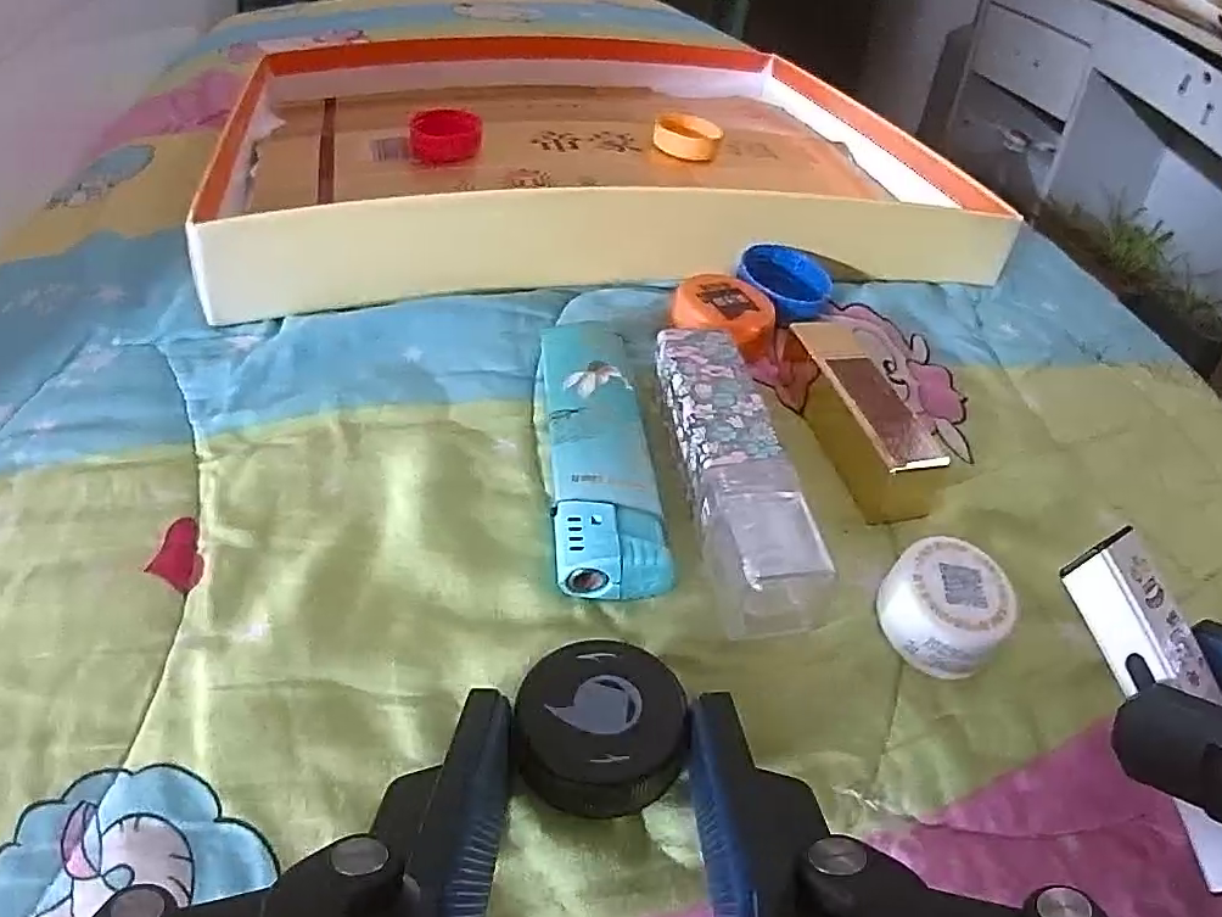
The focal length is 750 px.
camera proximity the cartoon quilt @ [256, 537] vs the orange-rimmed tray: The cartoon quilt
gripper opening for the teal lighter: 2.4 centimetres
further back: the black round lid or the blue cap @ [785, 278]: The blue cap
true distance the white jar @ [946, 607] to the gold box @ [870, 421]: 5.1 centimetres
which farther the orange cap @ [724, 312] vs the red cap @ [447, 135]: The red cap
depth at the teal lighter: 16.1 centimetres
